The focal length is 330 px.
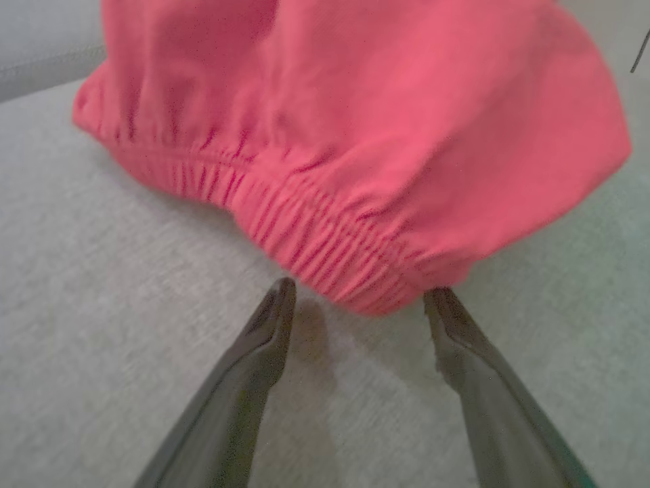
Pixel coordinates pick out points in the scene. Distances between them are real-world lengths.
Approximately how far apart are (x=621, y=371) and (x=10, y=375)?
214 millimetres

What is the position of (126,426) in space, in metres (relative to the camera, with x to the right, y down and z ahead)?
(-0.055, 0.050, 0.092)

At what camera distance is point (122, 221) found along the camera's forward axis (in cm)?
14.6

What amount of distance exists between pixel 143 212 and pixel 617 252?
23.9cm

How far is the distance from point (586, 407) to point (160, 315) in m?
0.154

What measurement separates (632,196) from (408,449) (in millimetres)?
235

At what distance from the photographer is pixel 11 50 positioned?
40.2 centimetres

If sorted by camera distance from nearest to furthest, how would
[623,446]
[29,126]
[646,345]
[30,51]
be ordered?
[623,446], [646,345], [29,126], [30,51]

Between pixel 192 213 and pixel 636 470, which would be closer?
pixel 636 470

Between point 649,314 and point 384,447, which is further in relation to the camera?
point 649,314

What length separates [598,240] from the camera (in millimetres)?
168

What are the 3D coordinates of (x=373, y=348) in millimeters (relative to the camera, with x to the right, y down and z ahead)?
(17, 36, 112)

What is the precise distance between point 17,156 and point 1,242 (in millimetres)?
71

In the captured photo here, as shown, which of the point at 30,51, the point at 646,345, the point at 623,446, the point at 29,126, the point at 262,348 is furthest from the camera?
the point at 30,51

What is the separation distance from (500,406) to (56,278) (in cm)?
14.7

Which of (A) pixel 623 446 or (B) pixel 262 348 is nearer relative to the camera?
(B) pixel 262 348

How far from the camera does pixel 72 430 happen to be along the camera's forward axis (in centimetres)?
9.1

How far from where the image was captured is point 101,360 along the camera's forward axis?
0.343ft

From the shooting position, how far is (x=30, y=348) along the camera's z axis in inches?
4.17

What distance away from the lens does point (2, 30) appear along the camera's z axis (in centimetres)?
42.5

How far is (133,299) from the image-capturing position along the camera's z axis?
12.0 cm

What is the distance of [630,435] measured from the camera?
0.101 meters

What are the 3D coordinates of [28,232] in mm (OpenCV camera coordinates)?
(-119, -4, 140)
